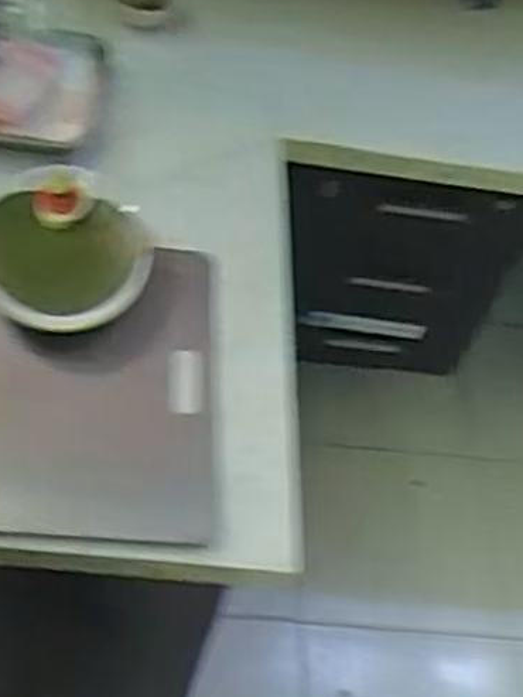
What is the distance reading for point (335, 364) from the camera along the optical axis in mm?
1723

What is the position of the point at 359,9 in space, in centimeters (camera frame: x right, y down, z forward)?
(15.0, -52.7, 148.2)

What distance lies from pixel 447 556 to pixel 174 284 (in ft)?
3.163

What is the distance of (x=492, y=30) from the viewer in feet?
5.263

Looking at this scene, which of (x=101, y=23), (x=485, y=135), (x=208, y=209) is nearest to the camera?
(x=208, y=209)

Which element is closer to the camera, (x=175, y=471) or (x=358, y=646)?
(x=175, y=471)

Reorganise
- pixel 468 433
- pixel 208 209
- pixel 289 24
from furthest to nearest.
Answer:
pixel 468 433
pixel 289 24
pixel 208 209

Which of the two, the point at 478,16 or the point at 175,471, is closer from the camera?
the point at 175,471

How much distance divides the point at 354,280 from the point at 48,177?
0.634 m

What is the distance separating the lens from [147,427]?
920 mm

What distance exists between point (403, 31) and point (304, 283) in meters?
0.433

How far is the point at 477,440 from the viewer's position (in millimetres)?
1983

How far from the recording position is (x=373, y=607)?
1.660 metres

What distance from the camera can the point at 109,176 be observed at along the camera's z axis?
112.0 cm

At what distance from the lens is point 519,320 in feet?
6.707

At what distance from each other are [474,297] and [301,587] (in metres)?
0.594

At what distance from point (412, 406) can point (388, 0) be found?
78.5 centimetres

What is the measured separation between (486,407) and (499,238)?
640 millimetres

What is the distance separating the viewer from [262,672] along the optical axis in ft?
5.113

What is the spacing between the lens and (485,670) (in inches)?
64.17

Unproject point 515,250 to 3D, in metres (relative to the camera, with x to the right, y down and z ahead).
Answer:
(0.402, -0.153, 1.504)

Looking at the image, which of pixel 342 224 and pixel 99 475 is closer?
pixel 99 475

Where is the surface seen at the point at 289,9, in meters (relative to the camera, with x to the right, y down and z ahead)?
(0.041, -0.540, 1.508)
